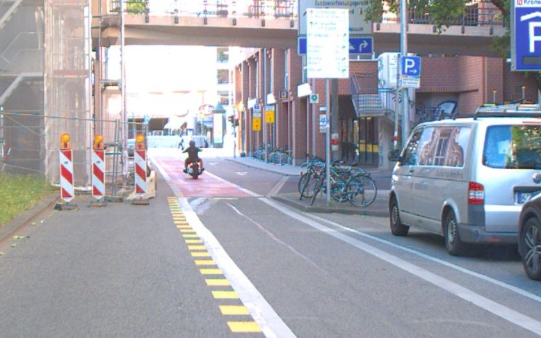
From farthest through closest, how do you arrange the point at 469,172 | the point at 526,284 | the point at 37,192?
1. the point at 37,192
2. the point at 469,172
3. the point at 526,284

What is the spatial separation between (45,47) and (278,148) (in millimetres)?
41790

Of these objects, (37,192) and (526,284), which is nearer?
(526,284)

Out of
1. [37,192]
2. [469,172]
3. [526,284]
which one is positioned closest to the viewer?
[526,284]

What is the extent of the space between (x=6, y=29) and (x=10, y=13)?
19.3 ft

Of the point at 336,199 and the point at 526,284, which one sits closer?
the point at 526,284

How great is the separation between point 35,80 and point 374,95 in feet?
73.0

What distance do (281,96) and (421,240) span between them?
5076 centimetres

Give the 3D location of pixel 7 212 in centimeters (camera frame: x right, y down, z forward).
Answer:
(-457, 73, 1934)

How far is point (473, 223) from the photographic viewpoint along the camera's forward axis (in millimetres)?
15325

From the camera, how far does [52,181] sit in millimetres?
30449

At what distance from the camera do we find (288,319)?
992cm

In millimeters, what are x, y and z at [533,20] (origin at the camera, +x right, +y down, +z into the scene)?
(5540, -2998, 24000)

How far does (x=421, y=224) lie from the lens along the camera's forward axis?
58.5 feet

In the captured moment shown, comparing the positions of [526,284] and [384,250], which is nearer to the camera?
[526,284]

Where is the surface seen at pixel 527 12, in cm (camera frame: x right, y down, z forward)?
(541, -315, 2397)

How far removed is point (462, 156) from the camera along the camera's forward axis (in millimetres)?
15932

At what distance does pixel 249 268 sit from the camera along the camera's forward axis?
45.0 feet

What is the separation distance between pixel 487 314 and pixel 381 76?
44.1 meters

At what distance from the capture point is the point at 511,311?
417 inches

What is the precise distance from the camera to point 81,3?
32.2 metres

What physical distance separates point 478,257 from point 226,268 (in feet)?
12.7

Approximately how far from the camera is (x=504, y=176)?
1520cm
